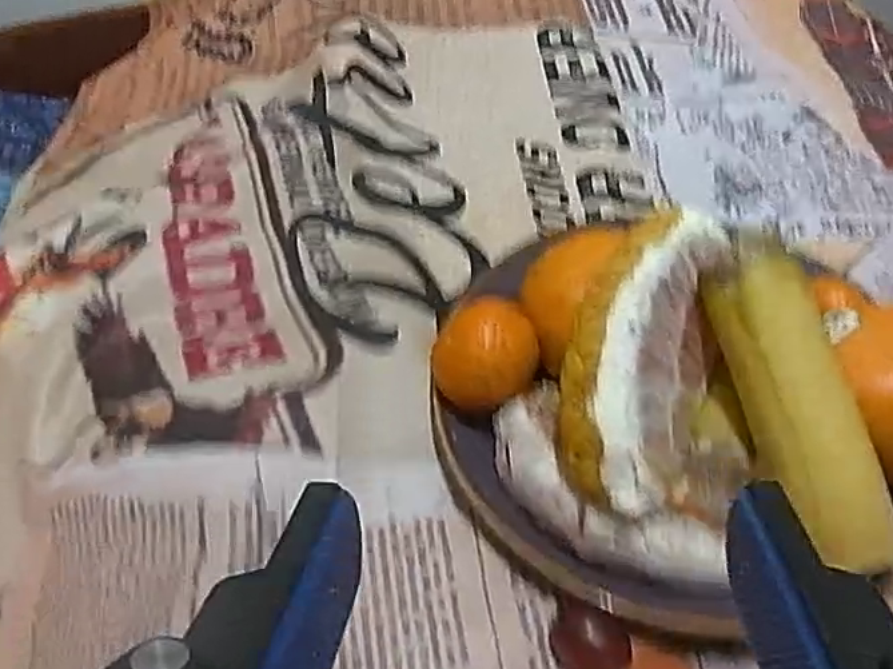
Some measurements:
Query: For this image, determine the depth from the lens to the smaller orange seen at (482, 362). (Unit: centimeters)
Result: about 26.7 cm
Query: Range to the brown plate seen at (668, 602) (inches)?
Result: about 9.0 in
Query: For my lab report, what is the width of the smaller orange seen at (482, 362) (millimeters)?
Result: about 38 mm
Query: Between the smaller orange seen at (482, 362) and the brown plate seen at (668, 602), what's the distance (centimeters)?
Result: about 9.7 cm
